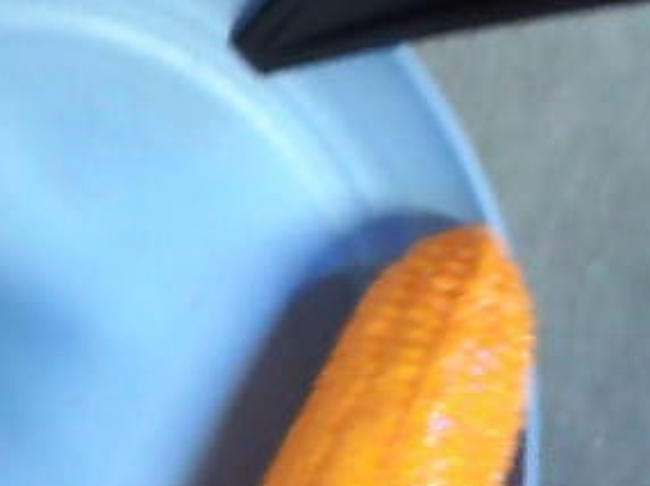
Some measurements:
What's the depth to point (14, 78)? 221 mm
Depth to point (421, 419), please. 212 mm
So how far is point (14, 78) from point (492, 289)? 113 mm
